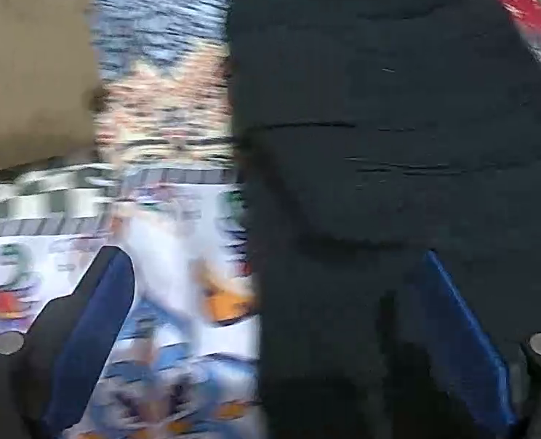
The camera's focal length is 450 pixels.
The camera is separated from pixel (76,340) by 0.08 m.
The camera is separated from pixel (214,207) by 0.20 m.
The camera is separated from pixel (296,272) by 0.17 m.
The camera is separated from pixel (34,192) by 0.20 m.
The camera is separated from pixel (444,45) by 0.22 m.
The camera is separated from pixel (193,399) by 0.16 m.
